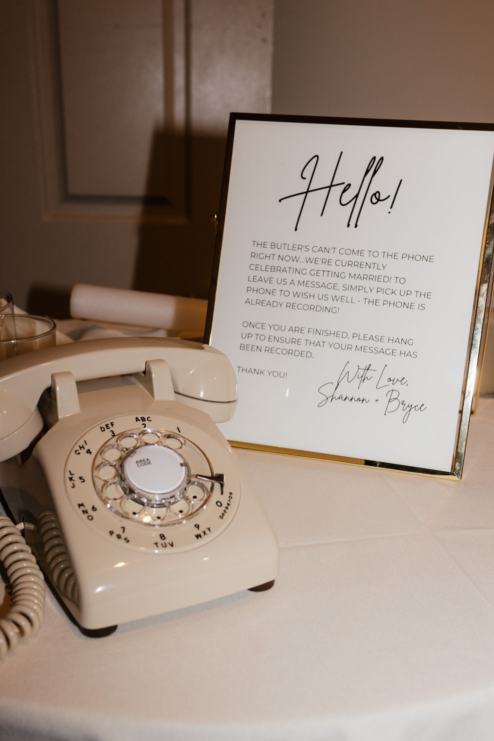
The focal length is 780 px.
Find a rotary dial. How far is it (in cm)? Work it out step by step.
Location: (153, 476)
Endpoints: (93, 466), (221, 482)
Size in pixels = sqrt((221 - 93)**2 + (482 - 466)**2) = 129 px
Real size ~ 7.9 cm
Distance from the camera = focal length * real size / size in pixels = 780 * 7.9 / 129 = 47.8 cm
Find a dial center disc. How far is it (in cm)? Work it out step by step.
Location: (155, 470)
Endpoints: (124, 466), (186, 473)
Size in pixels = sqrt((186 - 124)**2 + (473 - 466)**2) = 62 px
Real size ~ 3.8 cm
Distance from the camera = focal length * real size / size in pixels = 780 * 3.8 / 62 = 47.8 cm
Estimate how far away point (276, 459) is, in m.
0.63
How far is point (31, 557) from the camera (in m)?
0.46
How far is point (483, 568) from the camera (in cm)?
49.8
